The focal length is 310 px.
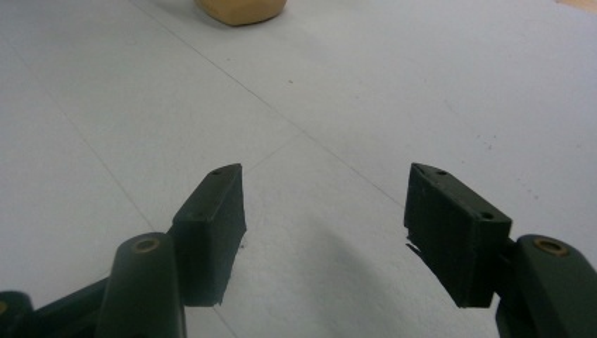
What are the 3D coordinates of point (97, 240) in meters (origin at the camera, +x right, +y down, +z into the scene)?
(-0.088, 0.032, 0.134)

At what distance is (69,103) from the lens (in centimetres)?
18.1

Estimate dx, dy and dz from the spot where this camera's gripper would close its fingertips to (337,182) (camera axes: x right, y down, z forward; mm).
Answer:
(11, 1, 45)

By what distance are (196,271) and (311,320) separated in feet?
0.221

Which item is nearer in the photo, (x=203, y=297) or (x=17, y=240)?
(x=203, y=297)

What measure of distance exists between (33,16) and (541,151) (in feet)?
1.206

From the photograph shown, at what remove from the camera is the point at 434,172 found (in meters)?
0.091

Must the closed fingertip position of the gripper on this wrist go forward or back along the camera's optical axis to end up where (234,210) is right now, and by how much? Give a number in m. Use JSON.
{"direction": "back", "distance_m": 0.022}

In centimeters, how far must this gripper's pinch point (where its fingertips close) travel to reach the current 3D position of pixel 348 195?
4.5

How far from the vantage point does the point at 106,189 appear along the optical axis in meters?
0.149

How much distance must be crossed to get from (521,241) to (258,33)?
0.220 m

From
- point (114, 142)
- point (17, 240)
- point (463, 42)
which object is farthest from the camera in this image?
point (463, 42)

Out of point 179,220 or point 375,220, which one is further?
point 375,220

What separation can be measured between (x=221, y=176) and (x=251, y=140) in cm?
8.2

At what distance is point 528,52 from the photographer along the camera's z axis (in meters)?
0.236

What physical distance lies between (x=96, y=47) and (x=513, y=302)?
0.267 metres

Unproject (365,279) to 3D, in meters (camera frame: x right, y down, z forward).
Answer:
(0.029, 0.047, 0.130)

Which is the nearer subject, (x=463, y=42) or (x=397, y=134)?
(x=397, y=134)

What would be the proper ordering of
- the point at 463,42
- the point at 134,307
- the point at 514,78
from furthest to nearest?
1. the point at 463,42
2. the point at 514,78
3. the point at 134,307

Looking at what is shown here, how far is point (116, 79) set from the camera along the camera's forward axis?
19.5 cm

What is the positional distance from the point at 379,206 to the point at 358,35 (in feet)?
0.493

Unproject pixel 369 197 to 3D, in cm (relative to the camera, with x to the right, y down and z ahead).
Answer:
(3.6, 1.5, 15.3)

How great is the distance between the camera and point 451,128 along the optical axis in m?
0.184

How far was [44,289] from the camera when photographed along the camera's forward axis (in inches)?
4.79

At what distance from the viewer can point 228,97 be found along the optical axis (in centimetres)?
19.0

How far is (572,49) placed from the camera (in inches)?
9.46

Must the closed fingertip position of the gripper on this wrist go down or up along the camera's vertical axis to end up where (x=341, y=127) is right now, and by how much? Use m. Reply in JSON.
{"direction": "up", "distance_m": 0.031}
